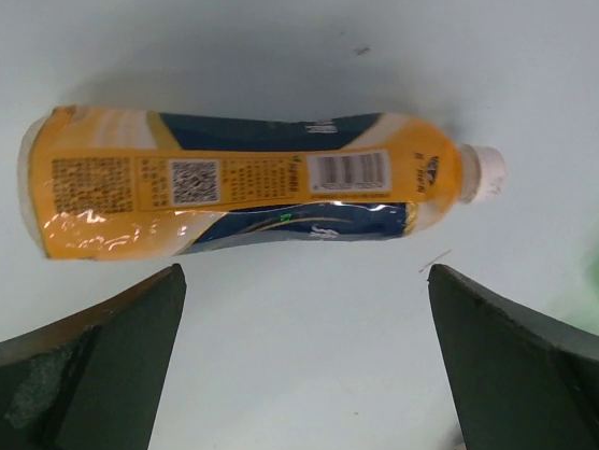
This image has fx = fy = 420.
**Question:** Who's farther from the camera here, point (522, 42) or point (130, 199)?
Options: point (522, 42) | point (130, 199)
**Answer:** point (522, 42)

**Question:** How far is point (454, 34) from me, looking through this camera?
Options: 985 millimetres | 607 millimetres | 375 millimetres | 231 millimetres
**Answer:** 231 millimetres

**Question:** Work out which of point (322, 174) and point (196, 312) is closer to the camera.
Options: point (196, 312) | point (322, 174)
**Answer:** point (322, 174)

**Question:** Next, the distance between point (196, 312) and point (257, 170).
Options: 159 millimetres | 113 millimetres
**Answer:** 113 millimetres

**Question:** What's the range from the camera to point (79, 0)?
Options: 188 millimetres | 824 millimetres | 393 millimetres
**Answer:** 188 millimetres

**Question:** What depth would a depth sensor at the camera report for point (257, 170)?
Options: 171 millimetres | 569 millimetres | 312 millimetres
**Answer:** 171 millimetres

**Question:** how far apart point (454, 34) and point (79, 0)
Options: 190 millimetres | 88 millimetres
**Answer:** 190 millimetres

